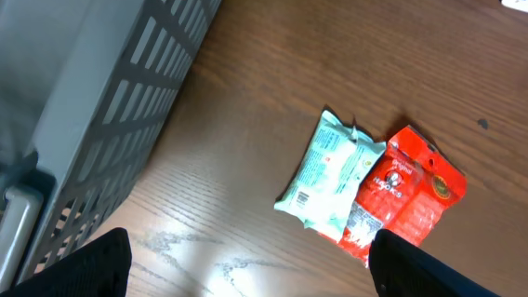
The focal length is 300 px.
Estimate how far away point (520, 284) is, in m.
0.380
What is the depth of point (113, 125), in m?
0.174
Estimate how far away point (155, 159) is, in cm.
38.0
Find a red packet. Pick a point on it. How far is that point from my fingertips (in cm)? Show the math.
Where the fingertips would meet: at (244, 245), depth: about 9.5 cm
Red packet: at (414, 185), depth: about 33.5 cm
Forward = object depth - fingertip depth = 33.5 - 9.5 = 24.0 cm
Right of the fingertips: about 18.6 cm
Down from the fingertips: about 1.9 cm
Total distance = sqrt(forward^2 + right^2 + down^2) = sqrt(24.0^2 + 18.6^2 + 1.9^2) = 30.4 cm
